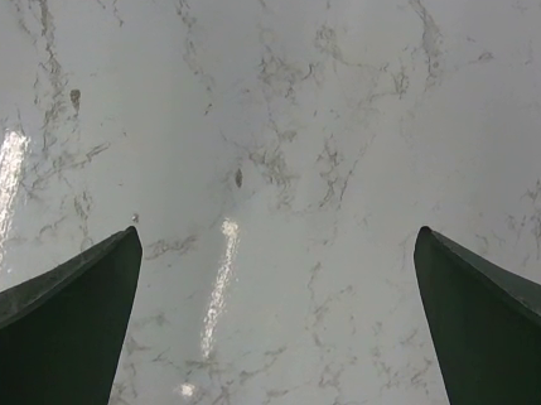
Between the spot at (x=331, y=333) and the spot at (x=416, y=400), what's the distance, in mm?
96mm
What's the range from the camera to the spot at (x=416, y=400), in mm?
410mm
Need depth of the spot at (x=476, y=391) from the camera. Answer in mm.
106mm
